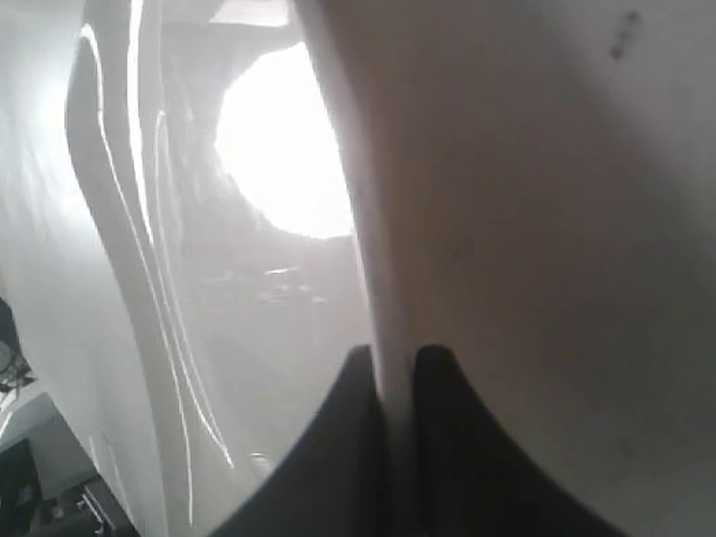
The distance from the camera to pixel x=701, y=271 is four inches.
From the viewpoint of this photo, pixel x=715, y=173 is four inches away.
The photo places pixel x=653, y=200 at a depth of four inches.
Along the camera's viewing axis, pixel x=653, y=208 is four inches out.
